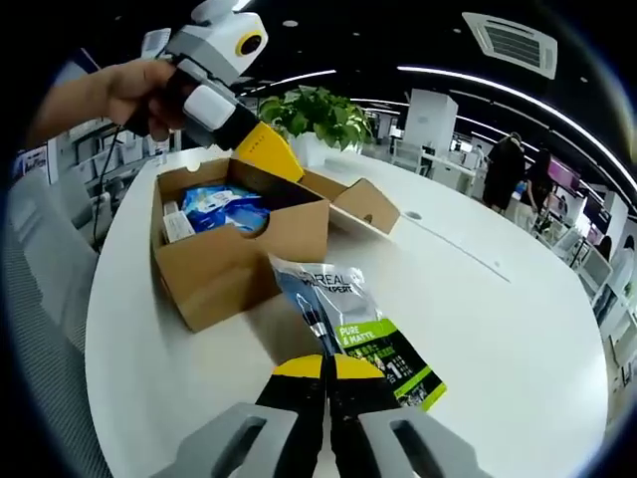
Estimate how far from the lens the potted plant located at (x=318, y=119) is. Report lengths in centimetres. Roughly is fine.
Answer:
57 cm
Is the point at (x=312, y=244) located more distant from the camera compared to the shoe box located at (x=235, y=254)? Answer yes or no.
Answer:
Yes
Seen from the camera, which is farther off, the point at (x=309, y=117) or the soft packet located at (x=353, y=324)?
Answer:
The point at (x=309, y=117)
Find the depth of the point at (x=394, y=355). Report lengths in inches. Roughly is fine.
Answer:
5 in
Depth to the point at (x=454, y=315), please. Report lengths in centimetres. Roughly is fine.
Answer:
21 cm
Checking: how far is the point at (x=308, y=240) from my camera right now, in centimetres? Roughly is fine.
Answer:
20 cm
